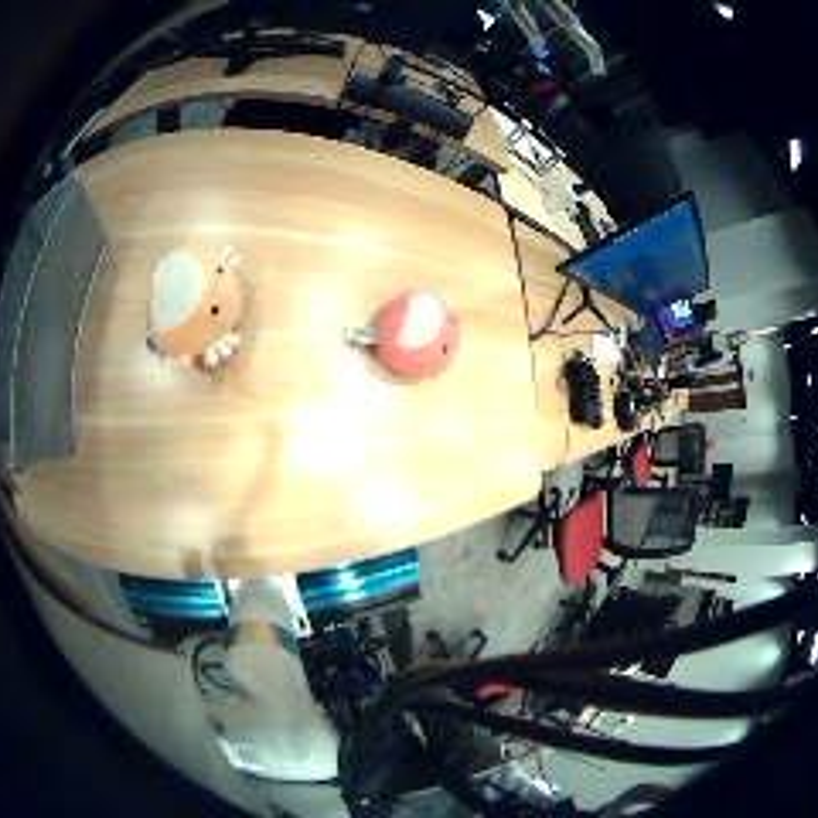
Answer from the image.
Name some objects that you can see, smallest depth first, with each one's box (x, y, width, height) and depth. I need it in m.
1. red office chair: [556, 491, 51, 92], 1.051 m
2. red office chair: [631, 436, 23, 51], 1.674 m

